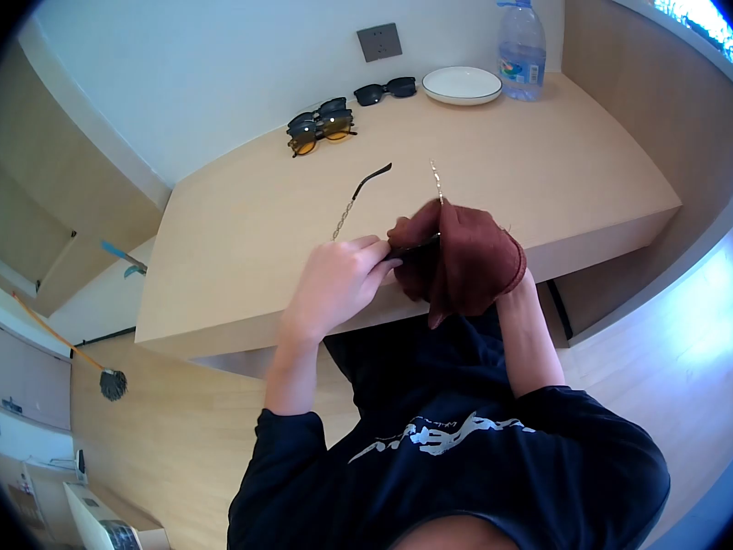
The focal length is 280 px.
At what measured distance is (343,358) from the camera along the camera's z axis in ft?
1.99

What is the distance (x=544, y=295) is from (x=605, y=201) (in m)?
0.81

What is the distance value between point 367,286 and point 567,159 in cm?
40.3

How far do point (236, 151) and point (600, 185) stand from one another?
2.544 ft

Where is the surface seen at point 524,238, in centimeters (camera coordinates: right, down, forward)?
(21.7, -5.0, 34.3)

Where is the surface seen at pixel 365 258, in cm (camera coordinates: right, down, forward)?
(-0.1, -1.6, 26.9)

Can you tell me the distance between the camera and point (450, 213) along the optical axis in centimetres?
25.1

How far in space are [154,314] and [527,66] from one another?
87.4cm

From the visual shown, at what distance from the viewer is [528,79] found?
38.5cm

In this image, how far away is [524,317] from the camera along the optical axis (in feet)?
0.94

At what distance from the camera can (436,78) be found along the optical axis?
484 mm

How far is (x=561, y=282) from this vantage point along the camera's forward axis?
858mm

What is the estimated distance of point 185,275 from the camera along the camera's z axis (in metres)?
0.46

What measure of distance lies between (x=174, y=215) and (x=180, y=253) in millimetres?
156

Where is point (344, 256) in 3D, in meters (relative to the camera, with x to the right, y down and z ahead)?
(-0.021, -0.017, 0.266)

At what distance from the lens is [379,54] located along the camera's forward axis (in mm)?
459

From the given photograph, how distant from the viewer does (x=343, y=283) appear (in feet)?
0.87
